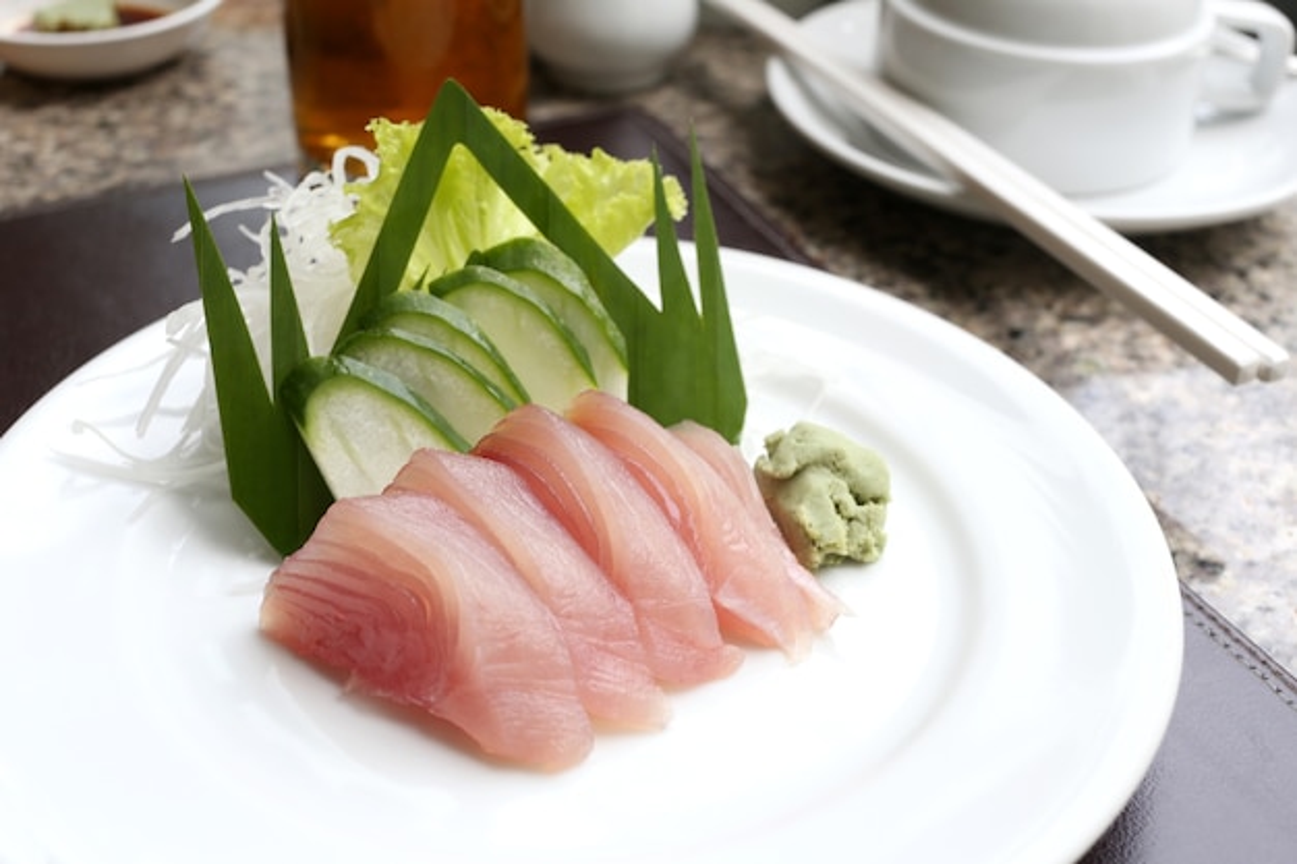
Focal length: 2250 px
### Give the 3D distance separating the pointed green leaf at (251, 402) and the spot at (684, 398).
9.9 centimetres.

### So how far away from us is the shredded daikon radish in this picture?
52.6 centimetres.

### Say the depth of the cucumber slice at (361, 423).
48.1 centimetres.

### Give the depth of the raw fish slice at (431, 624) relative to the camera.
43.7 centimetres.

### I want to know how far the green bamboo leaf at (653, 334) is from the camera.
50.8 centimetres.

